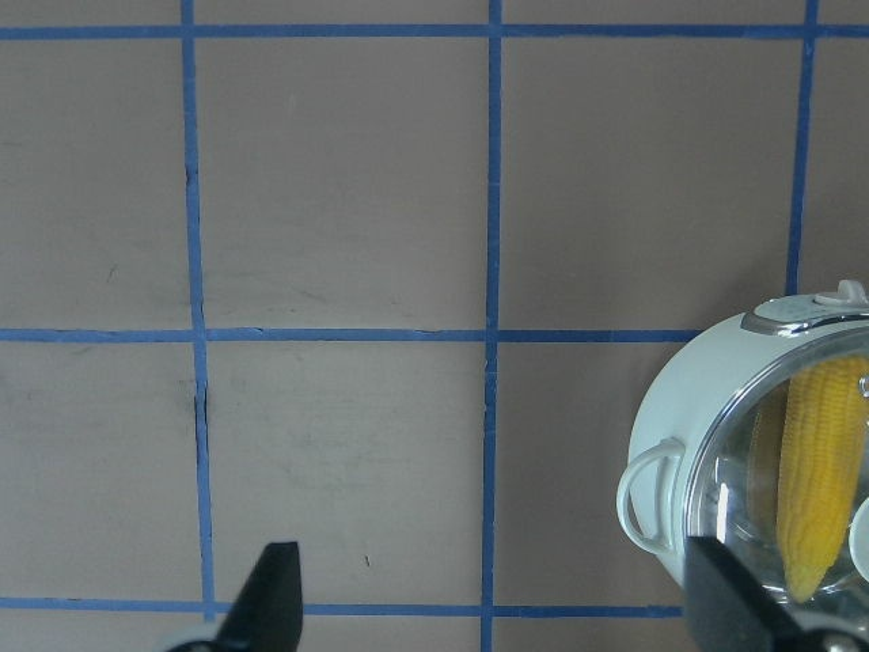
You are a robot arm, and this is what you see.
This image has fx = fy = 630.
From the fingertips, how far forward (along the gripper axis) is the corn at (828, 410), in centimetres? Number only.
26.1
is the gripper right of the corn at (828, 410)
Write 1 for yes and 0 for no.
0
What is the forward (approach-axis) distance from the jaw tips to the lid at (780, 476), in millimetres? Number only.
290
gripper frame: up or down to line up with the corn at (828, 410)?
down
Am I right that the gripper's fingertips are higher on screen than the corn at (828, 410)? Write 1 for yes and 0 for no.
0
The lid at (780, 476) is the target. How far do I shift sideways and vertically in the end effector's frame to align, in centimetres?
right 23.7 and down 8.2
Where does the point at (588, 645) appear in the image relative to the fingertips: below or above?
below
